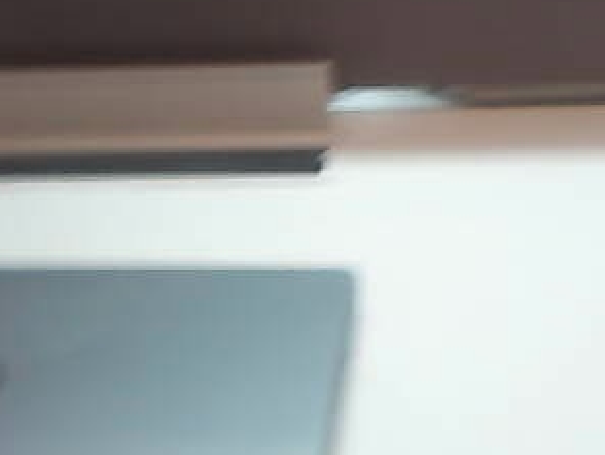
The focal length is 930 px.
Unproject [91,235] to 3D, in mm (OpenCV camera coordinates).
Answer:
(-128, 4, 583)

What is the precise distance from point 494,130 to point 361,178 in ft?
0.43

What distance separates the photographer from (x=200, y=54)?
2.443 feet

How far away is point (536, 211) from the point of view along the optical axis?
0.57 meters

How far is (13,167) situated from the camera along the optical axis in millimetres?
701

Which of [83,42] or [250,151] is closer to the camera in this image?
[250,151]

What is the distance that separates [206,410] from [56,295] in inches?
5.14

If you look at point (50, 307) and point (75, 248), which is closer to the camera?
point (50, 307)

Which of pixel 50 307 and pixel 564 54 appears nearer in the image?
pixel 50 307

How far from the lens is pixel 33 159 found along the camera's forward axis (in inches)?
28.03

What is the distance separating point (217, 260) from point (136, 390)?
0.15 m

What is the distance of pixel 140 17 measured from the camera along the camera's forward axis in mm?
734

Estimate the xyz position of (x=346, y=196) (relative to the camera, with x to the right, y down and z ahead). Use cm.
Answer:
(2.9, -2.0, 61.2)

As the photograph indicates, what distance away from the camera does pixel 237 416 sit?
377 mm

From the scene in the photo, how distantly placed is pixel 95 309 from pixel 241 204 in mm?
171

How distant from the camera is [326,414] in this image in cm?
37.3

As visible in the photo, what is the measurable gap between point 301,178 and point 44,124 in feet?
0.77

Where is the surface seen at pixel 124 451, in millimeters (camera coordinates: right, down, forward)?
(-66, 83, 363)

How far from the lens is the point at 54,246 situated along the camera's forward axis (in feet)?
1.88

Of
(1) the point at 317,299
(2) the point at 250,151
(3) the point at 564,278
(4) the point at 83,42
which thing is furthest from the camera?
(4) the point at 83,42

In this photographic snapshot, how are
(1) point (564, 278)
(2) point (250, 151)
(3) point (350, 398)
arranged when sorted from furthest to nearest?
1. (2) point (250, 151)
2. (1) point (564, 278)
3. (3) point (350, 398)

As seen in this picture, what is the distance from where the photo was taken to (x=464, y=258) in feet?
1.72
